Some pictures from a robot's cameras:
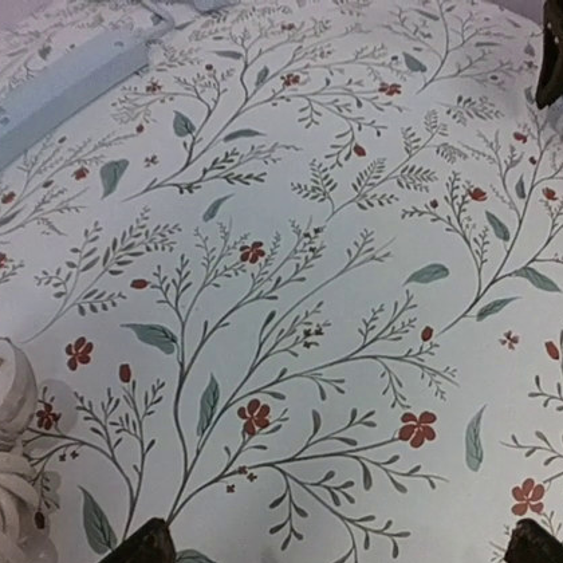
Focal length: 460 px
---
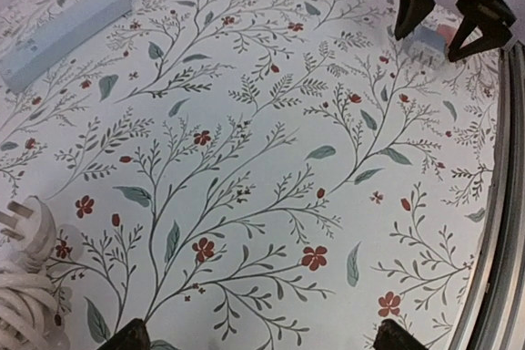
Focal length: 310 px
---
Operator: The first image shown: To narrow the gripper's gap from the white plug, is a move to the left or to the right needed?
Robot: Left
